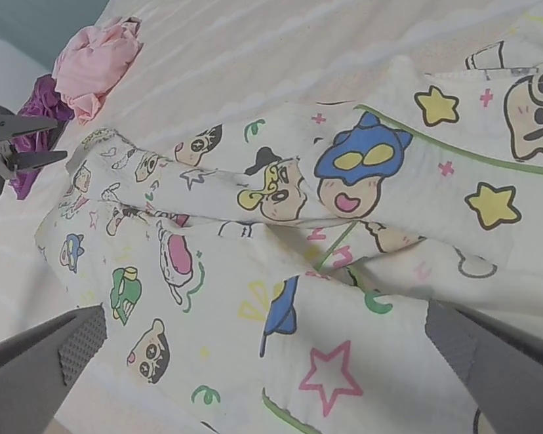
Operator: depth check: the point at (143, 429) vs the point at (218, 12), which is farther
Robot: The point at (218, 12)
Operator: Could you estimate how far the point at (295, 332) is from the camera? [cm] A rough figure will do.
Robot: 13 centimetres
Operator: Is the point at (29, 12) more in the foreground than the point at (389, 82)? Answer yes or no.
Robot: No
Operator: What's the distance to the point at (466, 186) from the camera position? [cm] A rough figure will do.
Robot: 13 centimetres
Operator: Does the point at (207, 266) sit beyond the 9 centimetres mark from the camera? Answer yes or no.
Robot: Yes
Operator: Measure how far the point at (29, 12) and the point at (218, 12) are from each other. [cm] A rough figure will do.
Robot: 220 centimetres
